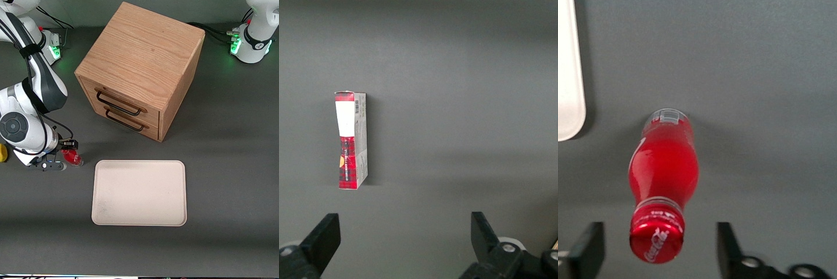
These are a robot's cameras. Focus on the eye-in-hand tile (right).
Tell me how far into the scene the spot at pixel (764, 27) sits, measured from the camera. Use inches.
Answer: The depth is 11.0 inches.
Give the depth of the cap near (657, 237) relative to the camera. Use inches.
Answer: 5.2 inches.
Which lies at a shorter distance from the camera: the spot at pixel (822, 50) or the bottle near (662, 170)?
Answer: The closer one is the bottle near (662, 170).
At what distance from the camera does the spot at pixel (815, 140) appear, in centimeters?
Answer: I'd say 32.4 centimeters.
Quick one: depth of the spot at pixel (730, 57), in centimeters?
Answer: Depth: 28.6 centimeters.
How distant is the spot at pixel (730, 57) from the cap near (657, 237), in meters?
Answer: It's about 0.207 meters.
